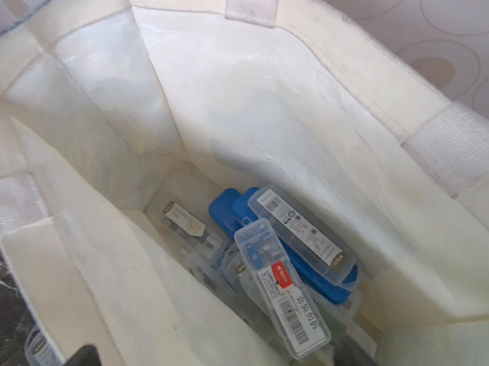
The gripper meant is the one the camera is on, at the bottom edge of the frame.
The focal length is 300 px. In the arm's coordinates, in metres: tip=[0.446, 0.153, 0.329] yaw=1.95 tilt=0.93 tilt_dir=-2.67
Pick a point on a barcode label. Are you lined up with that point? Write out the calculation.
Barcode label: at (330, 252)
Where the gripper would land if lowered straight down: (241, 349)
Offset right in the image ≈ 0.093 m
Offset up in the image ≈ 0.085 m
Image right, in the arm's axes = (cos(yaw), sin(yaw)) = (cos(1.95), sin(1.95)) = (-0.370, 0.929)
Image up, in the arm's axes = (-sin(yaw), cos(yaw)) = (-0.929, -0.370)
Move = offset right × image right + offset up × image up = 0.093 × (-0.370, 0.929) + 0.085 × (-0.929, -0.370) = (-0.113, 0.055) m
New position = tip + move = (0.446, 0.153) + (-0.113, 0.055) = (0.333, 0.208) m
Distance to move = √((-0.113)² + 0.055²) = 0.126 m
Lined up (within 0.02 m)? 0.126 ≥ 0.02, so no
